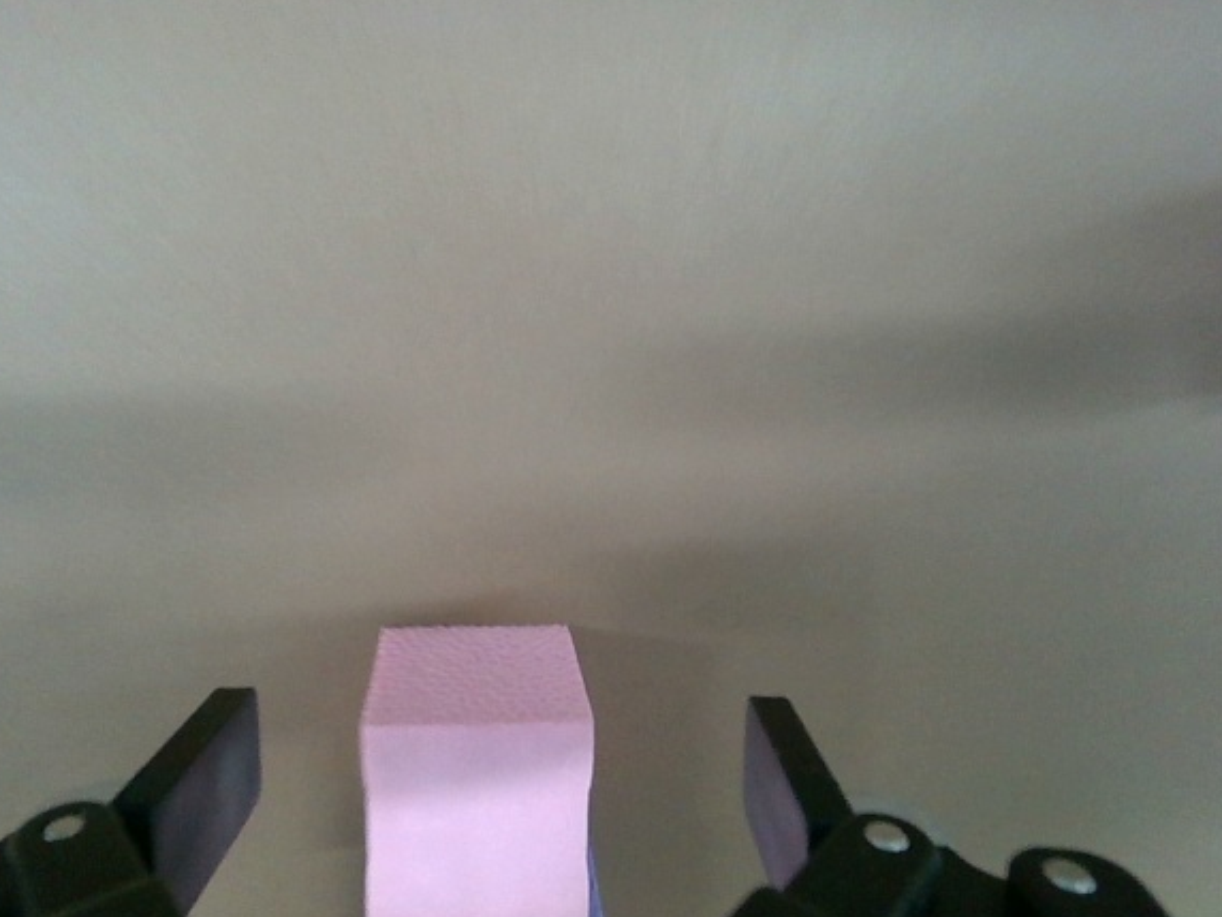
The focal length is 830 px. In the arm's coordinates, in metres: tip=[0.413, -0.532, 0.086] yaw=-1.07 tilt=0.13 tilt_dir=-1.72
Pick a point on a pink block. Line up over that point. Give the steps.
Pink block: pixel (475, 734)
Spot straight below the gripper: (490, 575)
Offset right in the picture ≈ -0.006 m
Offset up in the picture ≈ -0.015 m
Picture right, in the arm's axes = (cos(yaw), sin(yaw)) = (cos(-1.07), sin(-1.07)) = (0.480, -0.877)
Picture up, in the arm's axes = (-sin(yaw), cos(yaw)) = (0.877, 0.480)
Move = offset right × picture right + offset up × picture up = -0.006 × (0.480, -0.877) + (-0.015) × (0.877, 0.480) = (-0.016, -0.002) m
Target = tip + move = (0.413, -0.532) + (-0.016, -0.002) = (0.397, -0.534) m
Length of the move = √((-0.016)² + (-0.002)²) = 0.016 m
Lined up before moving (within 0.02 m)? 0.016 < 0.02, so yes
